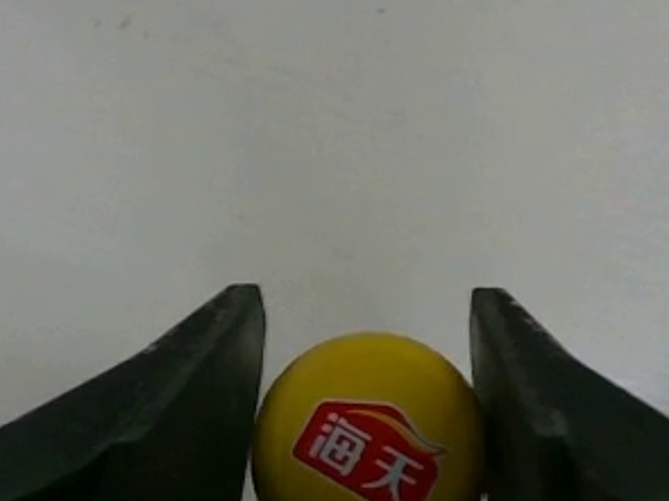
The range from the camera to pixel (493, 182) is 33 centimeters.
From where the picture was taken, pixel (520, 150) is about 33 centimeters away.
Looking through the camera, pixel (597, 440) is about 8 centimeters away.
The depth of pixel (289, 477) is 12 centimeters.
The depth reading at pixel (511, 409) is 9 centimeters.
